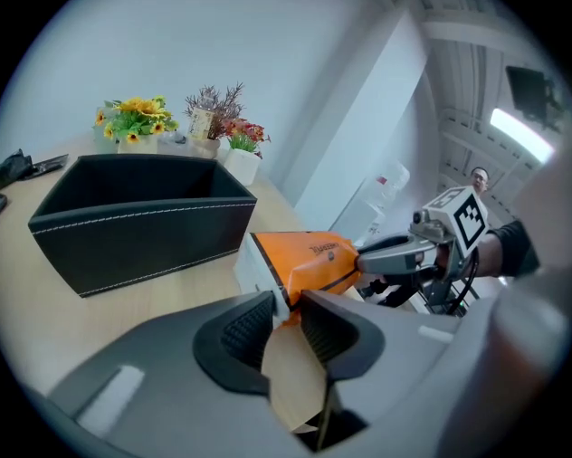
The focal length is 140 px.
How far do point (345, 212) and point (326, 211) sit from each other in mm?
403

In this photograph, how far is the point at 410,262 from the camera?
0.426 ft

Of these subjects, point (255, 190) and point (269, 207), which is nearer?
point (269, 207)

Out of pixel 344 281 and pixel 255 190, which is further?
pixel 255 190

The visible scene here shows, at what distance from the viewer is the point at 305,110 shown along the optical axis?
0.731 meters

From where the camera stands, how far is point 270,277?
0.106m

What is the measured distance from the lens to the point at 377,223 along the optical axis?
1.213m

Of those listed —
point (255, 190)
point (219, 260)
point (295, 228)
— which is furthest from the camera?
point (255, 190)

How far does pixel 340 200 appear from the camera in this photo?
105.3cm

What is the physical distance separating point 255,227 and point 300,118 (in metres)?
0.891

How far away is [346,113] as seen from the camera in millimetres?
609

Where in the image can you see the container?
[134,242]

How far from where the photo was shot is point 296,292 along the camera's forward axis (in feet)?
0.343

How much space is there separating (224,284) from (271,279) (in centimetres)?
8.6

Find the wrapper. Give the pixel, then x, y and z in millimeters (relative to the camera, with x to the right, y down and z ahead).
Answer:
(309, 256), at (22, 25, 123)

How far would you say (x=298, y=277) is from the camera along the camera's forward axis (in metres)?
0.110

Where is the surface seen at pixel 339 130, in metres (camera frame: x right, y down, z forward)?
(0.313, -0.572, 0.663)

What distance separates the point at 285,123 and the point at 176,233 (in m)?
0.948

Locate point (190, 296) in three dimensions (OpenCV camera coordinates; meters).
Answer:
(-0.103, 0.073, 0.122)
